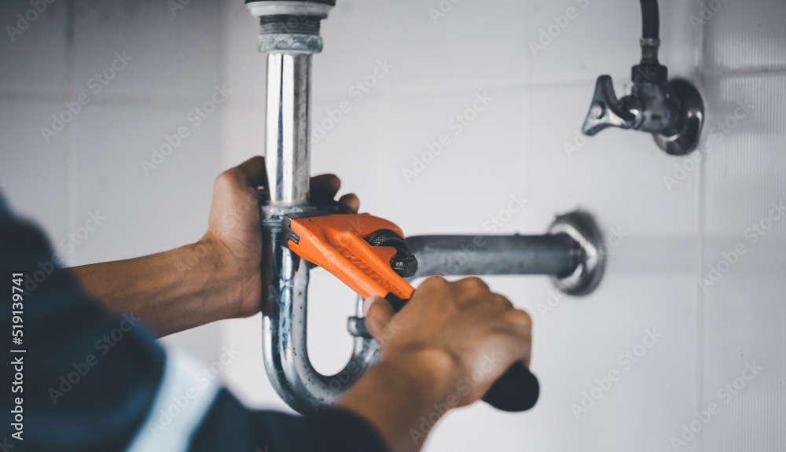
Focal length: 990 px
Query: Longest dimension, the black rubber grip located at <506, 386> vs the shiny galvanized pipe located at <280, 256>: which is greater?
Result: The shiny galvanized pipe.
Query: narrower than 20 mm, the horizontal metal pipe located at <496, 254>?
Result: No.
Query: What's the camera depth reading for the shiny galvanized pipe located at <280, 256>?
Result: About 728 mm.
